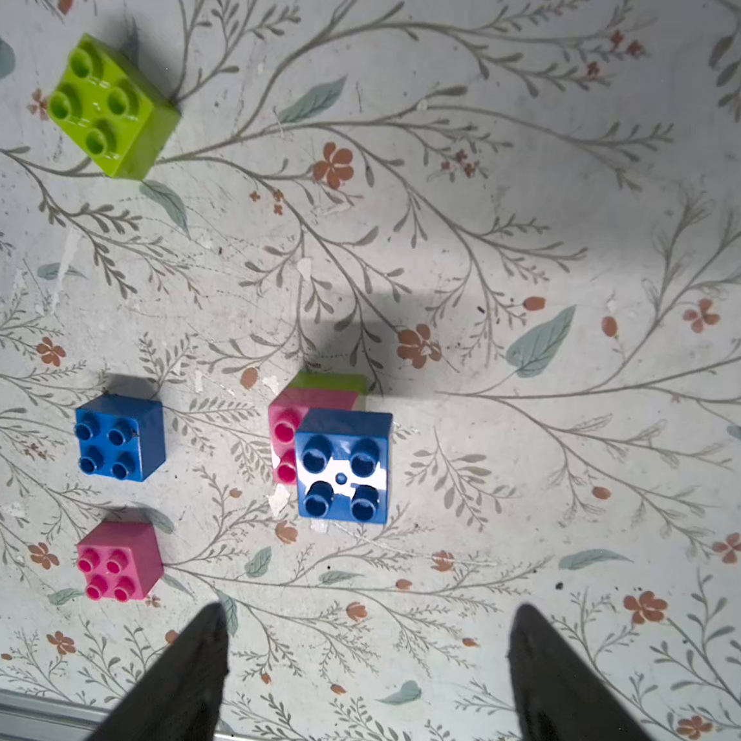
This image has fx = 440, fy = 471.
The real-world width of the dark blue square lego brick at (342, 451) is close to 30 mm.
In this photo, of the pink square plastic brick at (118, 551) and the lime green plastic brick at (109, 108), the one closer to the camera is the lime green plastic brick.
